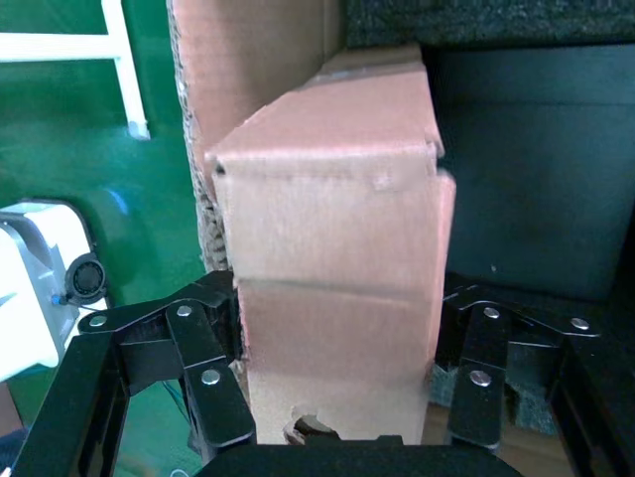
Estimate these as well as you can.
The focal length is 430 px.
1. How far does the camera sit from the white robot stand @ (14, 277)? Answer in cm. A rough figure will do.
153
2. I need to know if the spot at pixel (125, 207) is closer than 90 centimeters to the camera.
Nope.
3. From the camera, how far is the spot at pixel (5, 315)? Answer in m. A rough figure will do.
1.51
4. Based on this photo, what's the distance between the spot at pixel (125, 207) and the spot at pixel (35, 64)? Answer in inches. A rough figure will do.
23
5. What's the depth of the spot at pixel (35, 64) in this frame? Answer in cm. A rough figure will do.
149
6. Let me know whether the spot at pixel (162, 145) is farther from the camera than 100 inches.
Nope.
